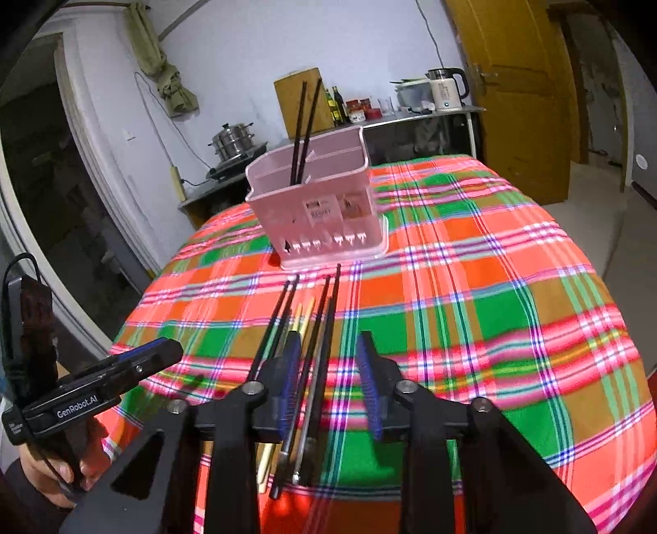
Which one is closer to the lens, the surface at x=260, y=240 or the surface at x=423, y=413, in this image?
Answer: The surface at x=423, y=413
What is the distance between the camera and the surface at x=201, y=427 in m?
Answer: 0.065 metres
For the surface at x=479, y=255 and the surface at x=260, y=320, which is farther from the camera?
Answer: The surface at x=260, y=320
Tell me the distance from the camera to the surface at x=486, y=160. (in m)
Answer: 1.147 metres
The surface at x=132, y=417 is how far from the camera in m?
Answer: 0.204 metres
